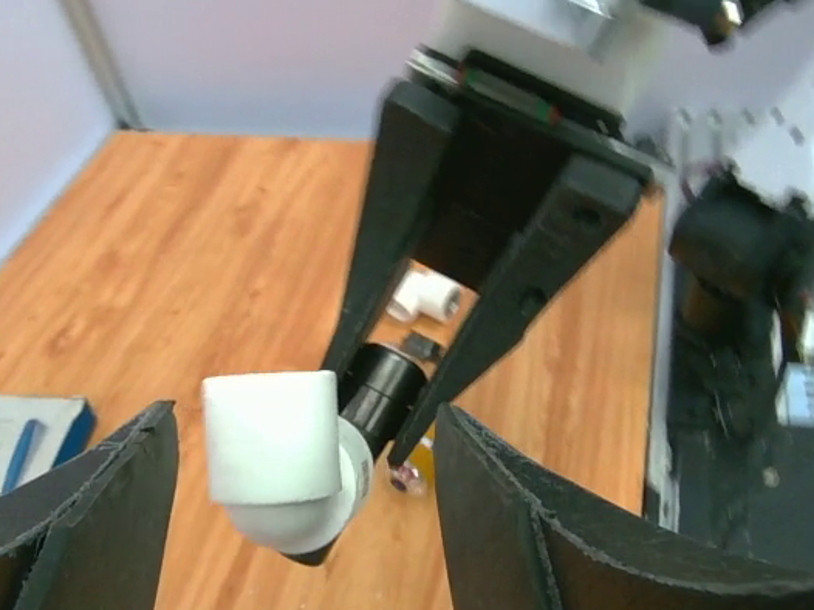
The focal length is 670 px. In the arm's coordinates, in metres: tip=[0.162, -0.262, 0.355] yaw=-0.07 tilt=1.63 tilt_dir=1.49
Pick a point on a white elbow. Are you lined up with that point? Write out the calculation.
White elbow: at (270, 457)
Spot straight below the gripper: (323, 470)
Offset right in the picture ≈ -0.010 m
Offset up in the picture ≈ -0.004 m
Picture right, in the arm's axes = (cos(yaw), sin(yaw)) = (cos(-0.07), sin(-0.07)) = (0.998, -0.070)
Picture up, in the arm's axes = (-sin(yaw), cos(yaw)) = (0.070, 0.998)
Move = offset right * picture right + offset up * picture up = -0.010 * (0.998, -0.070) + (-0.004) * (0.070, 0.998) = (-0.010, -0.003) m
Target = tip + move = (0.162, -0.262) + (-0.010, -0.003) = (0.152, -0.265) m
Distance to move = sqrt((-0.010)^2 + (-0.003)^2) = 0.010 m
Lined up (within 0.02 m)? 0.010 < 0.02, so yes
